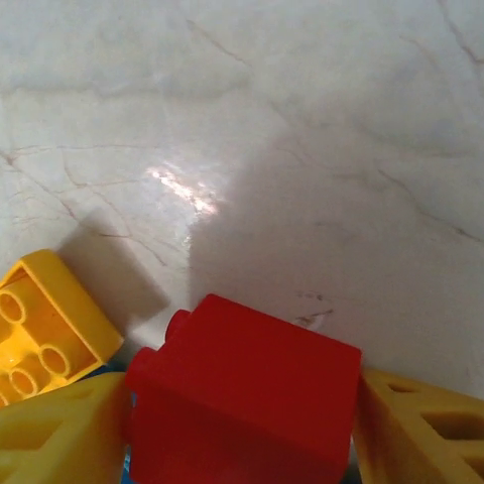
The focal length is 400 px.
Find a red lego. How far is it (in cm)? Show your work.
Position in the image: (245, 395)
Edges: (131, 389), (356, 389)
Apparent span = 356 - 131 = 225 px
Physical span ≈ 4.4 cm
Distance from the camera = focal length * physical span / apparent span = 400 * 4.4 / 225 = 7.8 cm
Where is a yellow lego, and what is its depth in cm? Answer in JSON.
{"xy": [37, 333], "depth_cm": 9.4}
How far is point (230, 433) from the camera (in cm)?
7.0
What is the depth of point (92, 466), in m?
0.073
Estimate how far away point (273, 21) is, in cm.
7.2
